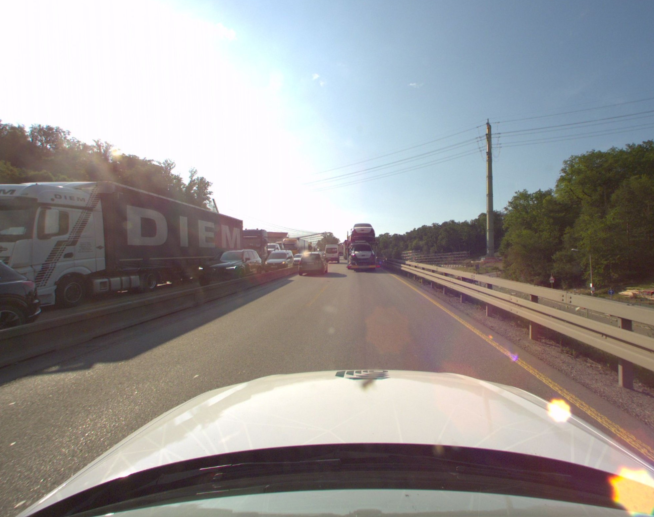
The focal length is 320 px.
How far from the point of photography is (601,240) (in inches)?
1736

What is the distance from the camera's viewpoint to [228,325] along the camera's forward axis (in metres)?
6.91

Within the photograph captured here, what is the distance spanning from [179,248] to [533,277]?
206ft

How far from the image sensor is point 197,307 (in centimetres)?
951

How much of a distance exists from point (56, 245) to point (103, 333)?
522 centimetres

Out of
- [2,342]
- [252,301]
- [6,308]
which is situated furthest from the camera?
[252,301]

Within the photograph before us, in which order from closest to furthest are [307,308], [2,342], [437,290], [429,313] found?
[2,342] < [429,313] < [307,308] < [437,290]

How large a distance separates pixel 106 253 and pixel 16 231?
8.85 ft

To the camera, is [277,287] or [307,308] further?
[277,287]

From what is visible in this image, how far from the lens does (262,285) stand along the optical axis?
15832mm

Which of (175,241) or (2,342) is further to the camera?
(175,241)

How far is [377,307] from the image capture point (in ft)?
27.9

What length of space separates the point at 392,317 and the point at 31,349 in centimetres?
616

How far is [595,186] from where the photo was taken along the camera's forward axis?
54.0 m

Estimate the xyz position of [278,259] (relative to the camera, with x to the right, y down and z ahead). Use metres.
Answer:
(-3.83, 0.07, 26.54)

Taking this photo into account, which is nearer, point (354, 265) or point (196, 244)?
point (196, 244)

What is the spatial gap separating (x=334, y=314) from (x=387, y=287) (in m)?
5.91

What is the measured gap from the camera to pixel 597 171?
60301 millimetres

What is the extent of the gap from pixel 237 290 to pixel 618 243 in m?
55.6

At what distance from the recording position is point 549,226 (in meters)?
64.6

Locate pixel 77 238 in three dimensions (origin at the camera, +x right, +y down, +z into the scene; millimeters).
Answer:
(-7520, -622, 10563)

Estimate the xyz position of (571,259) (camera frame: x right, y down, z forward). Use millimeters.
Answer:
(40869, 323, 49920)

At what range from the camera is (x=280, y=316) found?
7.65 m
